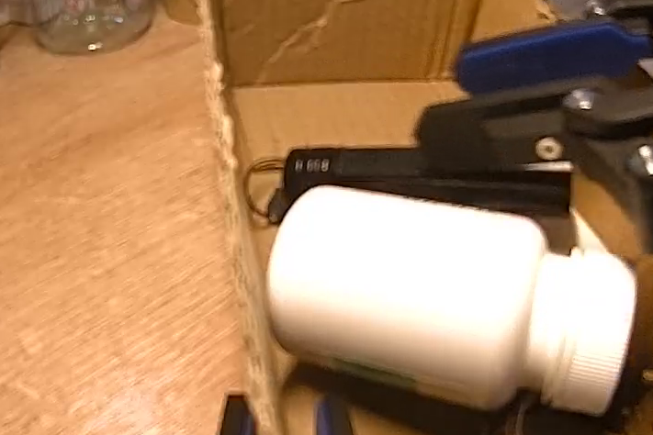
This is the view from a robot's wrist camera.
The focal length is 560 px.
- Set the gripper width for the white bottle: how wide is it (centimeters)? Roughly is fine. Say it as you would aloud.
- four centimetres
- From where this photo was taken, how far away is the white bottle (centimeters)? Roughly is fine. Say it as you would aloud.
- ten centimetres
